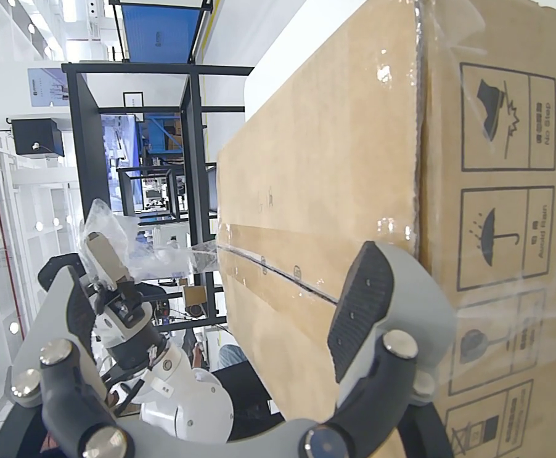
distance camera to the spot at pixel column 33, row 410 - 6.4cm
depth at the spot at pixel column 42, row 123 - 283.6cm
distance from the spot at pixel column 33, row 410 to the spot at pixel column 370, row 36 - 15.6cm
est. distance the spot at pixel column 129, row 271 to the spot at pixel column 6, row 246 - 523.0cm
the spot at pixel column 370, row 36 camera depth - 11.1cm
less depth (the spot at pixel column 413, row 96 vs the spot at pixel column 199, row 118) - the spot at pixel column 413, row 96
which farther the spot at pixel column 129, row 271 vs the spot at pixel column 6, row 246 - the spot at pixel column 6, row 246
